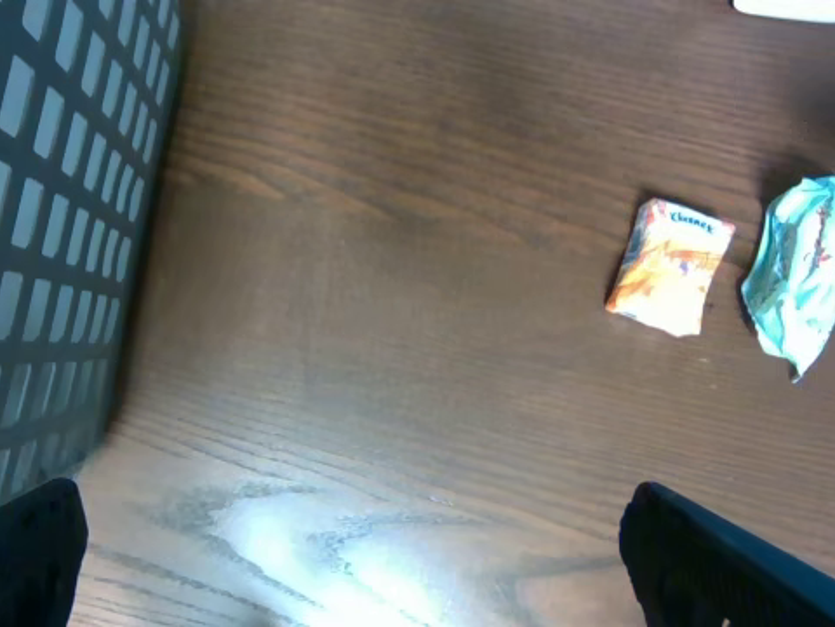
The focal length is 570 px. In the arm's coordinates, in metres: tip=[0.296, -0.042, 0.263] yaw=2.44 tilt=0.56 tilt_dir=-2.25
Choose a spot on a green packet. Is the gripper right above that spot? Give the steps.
Green packet: at (802, 276)
Where the gripper would land: (351, 411)
Gap right in the image ~ 0.265 m
Gap up in the image ~ 0.086 m
Image right, in the arm's axes = (cos(yaw), sin(yaw)) = (cos(2.44), sin(2.44)) = (-0.764, 0.645)
Image up, in the arm's axes = (-sin(yaw), cos(yaw)) = (-0.645, -0.764)
Move = gap right * image right + gap up * image up = 0.265 * (-0.764, 0.645) + 0.086 * (-0.645, -0.764) = (-0.258, 0.105) m
Goal = tip + move = (0.296, -0.042) + (-0.258, 0.105) = (0.038, 0.063) m
Length of the move = sqrt((-0.258)**2 + 0.105**2) = 0.279 m
Lined up (within 0.02 m)? 0.279 >= 0.02, so no
